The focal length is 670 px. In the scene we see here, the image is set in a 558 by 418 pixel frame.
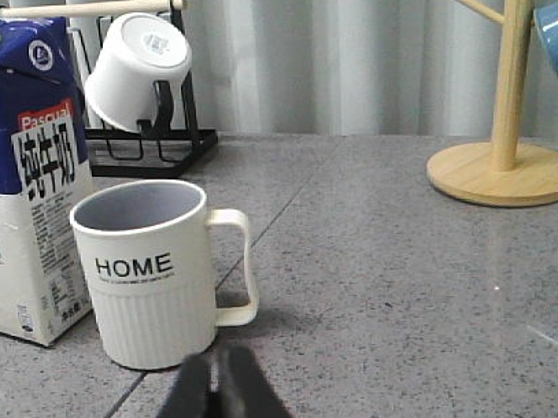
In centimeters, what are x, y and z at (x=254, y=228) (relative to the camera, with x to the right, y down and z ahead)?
(-2.1, 1.7, 58.2)

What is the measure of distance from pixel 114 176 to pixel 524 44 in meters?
0.415

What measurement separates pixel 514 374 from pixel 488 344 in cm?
3.0

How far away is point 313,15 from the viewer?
78.0 centimetres

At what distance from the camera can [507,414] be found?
0.359 meters

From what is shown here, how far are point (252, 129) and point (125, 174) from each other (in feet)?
0.617

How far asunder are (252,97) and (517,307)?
1.497 feet

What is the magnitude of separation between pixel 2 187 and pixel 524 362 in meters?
0.316

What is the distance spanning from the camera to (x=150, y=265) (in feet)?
1.226

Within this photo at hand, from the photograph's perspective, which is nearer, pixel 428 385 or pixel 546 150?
pixel 428 385

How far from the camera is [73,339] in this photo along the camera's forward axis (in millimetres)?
443

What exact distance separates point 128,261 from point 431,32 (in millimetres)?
502

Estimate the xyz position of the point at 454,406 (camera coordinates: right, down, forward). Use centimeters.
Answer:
(9.1, 10.4, 36.6)

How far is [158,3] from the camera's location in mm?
685

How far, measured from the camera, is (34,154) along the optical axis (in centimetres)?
39.6

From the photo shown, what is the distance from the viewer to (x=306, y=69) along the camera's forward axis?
2.653 ft

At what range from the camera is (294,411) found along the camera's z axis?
14.45 inches

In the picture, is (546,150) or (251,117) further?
(251,117)

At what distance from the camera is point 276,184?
669 mm

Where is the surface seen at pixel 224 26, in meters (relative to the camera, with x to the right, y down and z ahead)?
(-0.065, -0.216, 0.800)

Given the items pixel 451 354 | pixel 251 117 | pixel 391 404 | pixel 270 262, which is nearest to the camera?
pixel 391 404

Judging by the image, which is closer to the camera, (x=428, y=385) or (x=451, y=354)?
(x=428, y=385)

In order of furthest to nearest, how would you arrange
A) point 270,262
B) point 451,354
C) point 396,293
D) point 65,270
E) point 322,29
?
point 322,29
point 270,262
point 396,293
point 65,270
point 451,354
